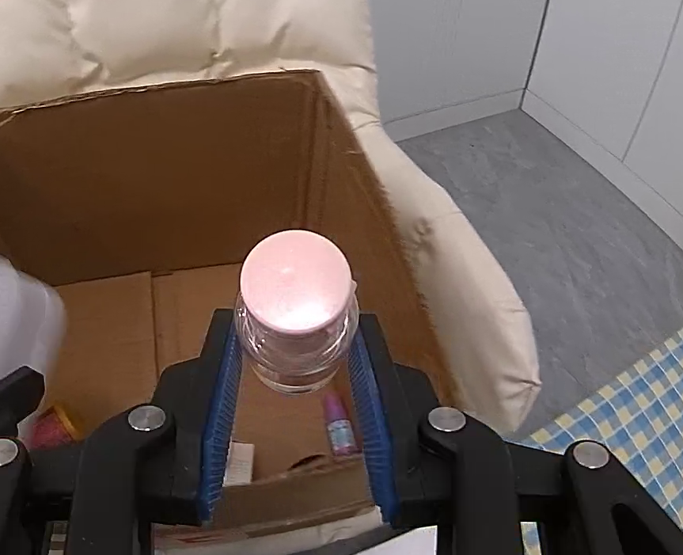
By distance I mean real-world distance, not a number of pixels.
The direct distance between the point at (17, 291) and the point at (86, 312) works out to 32.3 centimeters.
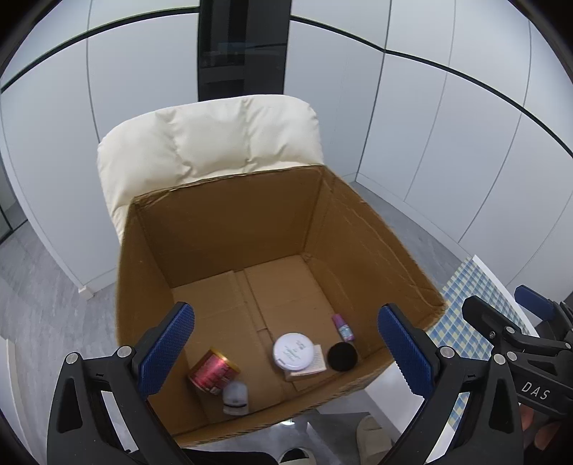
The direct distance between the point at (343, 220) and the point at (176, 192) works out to 24.8 centimeters.
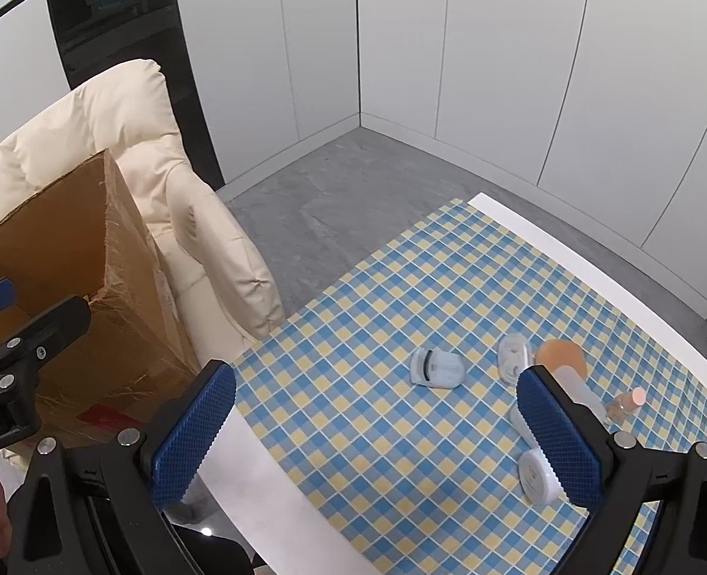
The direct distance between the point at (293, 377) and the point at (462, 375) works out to 17.3 centimeters.
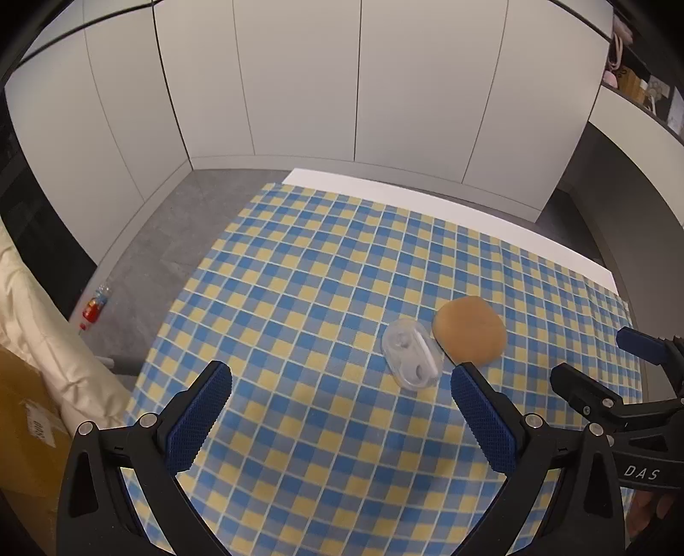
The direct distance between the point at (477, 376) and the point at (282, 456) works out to 14.2 centimeters.
